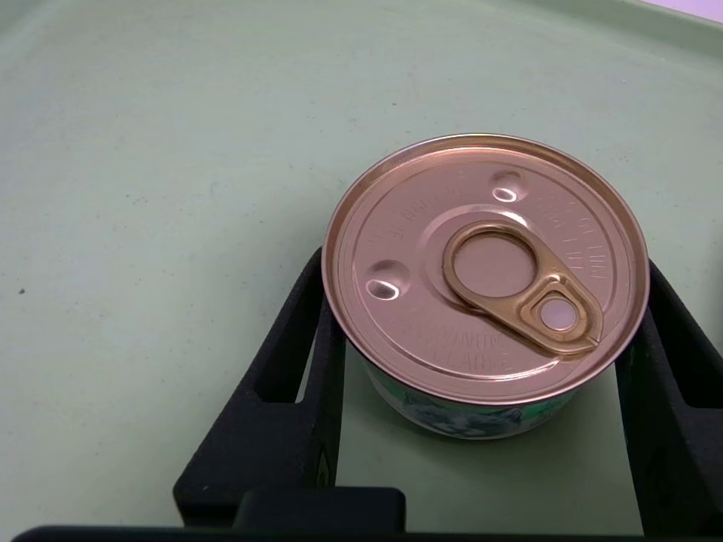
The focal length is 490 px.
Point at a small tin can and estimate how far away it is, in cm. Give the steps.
Position in the image: (485, 254)
Edges: (383, 159), (578, 386)
Size in pixels = sqrt((578 - 383)^2 + (386 - 159)^2) = 299 px
True size ≈ 6.5 cm
Depth = focal length * true size / size in pixels = 490 * 6.5 / 299 = 10.7 cm
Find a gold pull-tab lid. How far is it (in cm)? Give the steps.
Position in the image: (552, 313)
Edges: (451, 237), (601, 333)
Size in pixels = sqrt((601 - 451)^2 + (333 - 237)^2) = 178 px
True size ≈ 3.6 cm
Depth = focal length * true size / size in pixels = 490 * 3.6 / 178 = 9.9 cm
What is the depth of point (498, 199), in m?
0.109
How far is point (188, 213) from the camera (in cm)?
15.2
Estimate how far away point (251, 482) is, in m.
0.069
